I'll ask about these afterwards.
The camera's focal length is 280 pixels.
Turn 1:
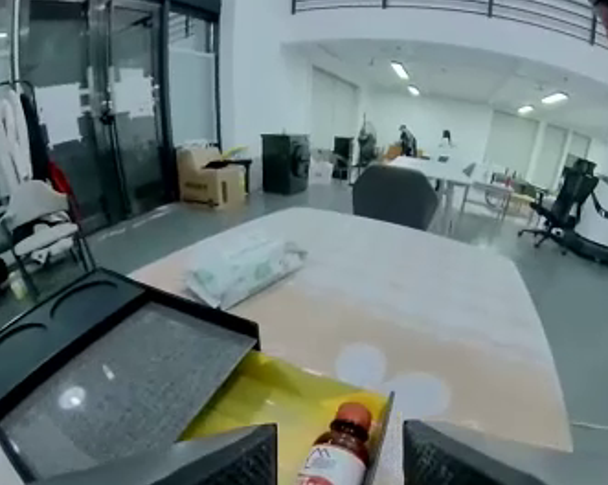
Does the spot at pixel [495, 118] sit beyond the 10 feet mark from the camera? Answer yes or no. yes
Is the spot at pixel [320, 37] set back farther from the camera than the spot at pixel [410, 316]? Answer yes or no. yes
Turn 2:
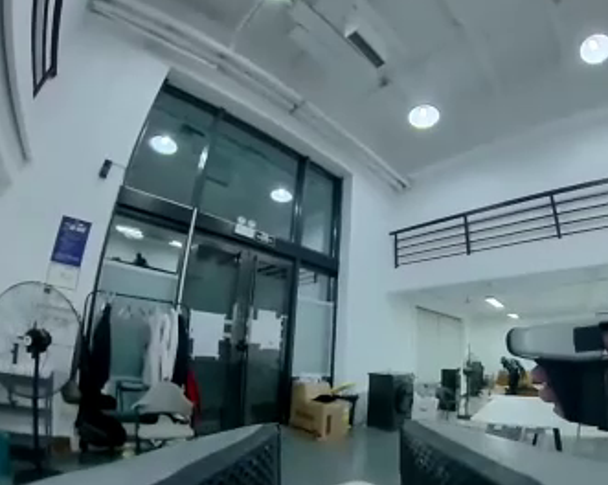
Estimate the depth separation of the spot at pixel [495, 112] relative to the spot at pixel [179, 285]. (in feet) 5.0
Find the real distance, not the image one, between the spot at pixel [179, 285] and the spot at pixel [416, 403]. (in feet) 15.0
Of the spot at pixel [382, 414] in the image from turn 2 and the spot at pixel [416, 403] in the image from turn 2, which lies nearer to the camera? spot at pixel [382, 414] in the image from turn 2
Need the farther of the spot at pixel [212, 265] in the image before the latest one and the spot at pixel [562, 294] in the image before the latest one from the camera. spot at pixel [562, 294] in the image before the latest one
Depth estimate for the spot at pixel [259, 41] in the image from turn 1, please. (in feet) 14.1
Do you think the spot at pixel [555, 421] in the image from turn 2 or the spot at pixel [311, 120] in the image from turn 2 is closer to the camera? spot at pixel [555, 421] in the image from turn 2
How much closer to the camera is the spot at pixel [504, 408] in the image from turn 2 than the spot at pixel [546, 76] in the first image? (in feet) 5.9
